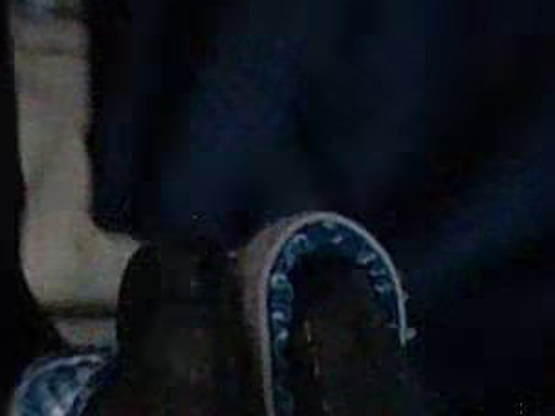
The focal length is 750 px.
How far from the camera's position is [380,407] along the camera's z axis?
64 millimetres

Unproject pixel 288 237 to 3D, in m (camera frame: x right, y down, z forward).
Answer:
(0.001, 0.003, 0.081)

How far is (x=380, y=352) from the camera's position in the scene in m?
0.07

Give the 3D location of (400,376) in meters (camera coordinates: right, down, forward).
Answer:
(0.011, 0.015, 0.068)

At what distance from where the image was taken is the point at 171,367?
6.4 cm

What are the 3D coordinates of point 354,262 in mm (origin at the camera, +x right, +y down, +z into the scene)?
(8, 6, 82)

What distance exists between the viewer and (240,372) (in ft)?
0.23

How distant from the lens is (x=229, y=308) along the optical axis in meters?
0.07

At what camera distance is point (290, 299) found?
2.97 inches

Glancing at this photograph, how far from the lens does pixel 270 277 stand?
76 mm

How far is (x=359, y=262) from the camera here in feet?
0.27

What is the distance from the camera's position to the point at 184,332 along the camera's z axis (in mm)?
68
